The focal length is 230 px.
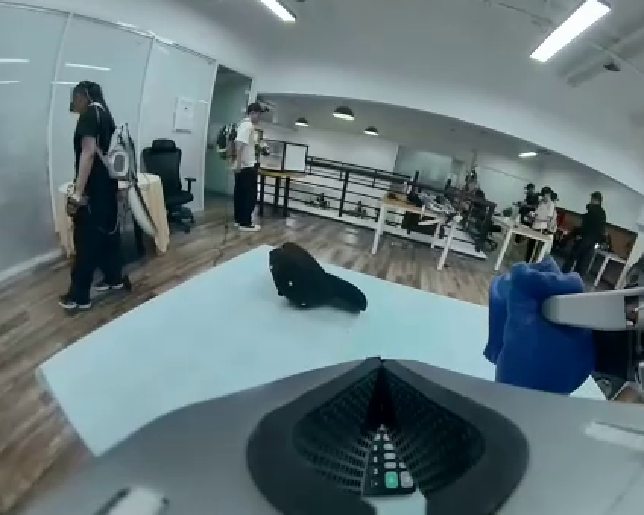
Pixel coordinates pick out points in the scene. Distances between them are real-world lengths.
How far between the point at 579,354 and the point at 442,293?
2.235 m

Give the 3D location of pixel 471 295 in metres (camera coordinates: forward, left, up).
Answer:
(2.101, -1.585, -0.437)

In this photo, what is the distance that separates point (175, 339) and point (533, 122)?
4.264 metres

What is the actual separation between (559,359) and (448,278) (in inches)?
103.94

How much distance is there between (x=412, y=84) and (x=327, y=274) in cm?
354.0

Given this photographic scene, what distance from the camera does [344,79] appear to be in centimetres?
297.3

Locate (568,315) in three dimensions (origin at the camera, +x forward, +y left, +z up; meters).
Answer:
(0.112, -0.189, -0.051)

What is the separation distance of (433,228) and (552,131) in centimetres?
249.9

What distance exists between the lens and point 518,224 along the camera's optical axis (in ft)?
8.855

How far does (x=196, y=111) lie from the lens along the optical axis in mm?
2753

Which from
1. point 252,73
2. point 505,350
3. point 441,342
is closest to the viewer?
point 505,350

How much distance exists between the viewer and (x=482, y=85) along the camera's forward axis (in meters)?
2.226

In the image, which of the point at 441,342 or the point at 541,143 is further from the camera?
the point at 541,143

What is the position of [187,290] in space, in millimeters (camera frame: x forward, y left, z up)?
(581, 351, -87)

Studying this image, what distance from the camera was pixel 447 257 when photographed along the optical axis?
3.000m

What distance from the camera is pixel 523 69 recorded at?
1840 millimetres

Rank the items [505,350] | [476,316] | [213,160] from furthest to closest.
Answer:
[213,160]
[476,316]
[505,350]

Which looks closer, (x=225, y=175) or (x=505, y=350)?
(x=505, y=350)

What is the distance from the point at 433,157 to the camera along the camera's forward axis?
428.1 centimetres

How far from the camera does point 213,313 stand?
0.524 meters

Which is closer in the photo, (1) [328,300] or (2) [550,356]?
(2) [550,356]

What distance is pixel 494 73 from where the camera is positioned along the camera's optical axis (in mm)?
2072

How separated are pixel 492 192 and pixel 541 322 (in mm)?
5576
